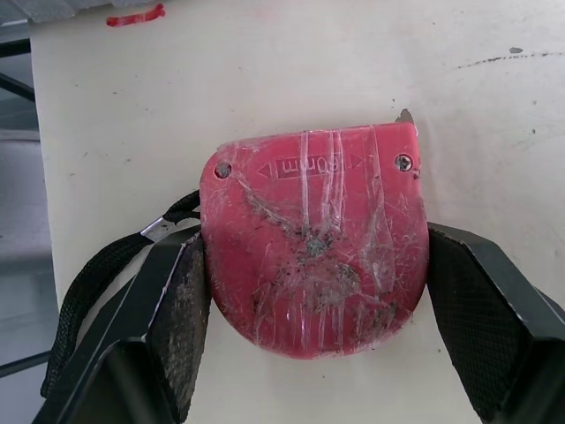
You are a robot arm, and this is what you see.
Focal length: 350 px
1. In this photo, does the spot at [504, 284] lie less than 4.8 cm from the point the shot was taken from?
No
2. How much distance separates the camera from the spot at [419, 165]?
Around 8.8 cm
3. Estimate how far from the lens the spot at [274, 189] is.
Around 8.6 cm
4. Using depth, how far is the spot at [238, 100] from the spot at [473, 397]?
Around 10.7 cm
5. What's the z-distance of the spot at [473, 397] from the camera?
Around 7.2 cm
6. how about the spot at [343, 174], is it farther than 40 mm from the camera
Yes
